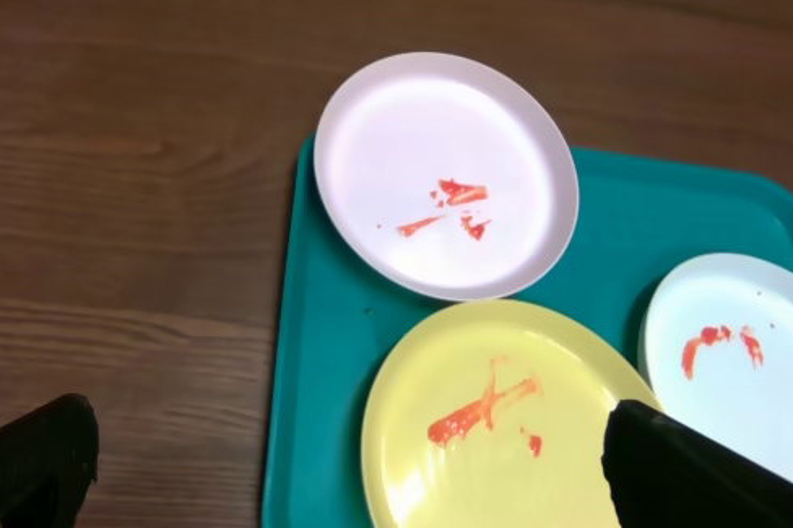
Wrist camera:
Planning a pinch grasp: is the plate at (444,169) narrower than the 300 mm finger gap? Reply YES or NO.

YES

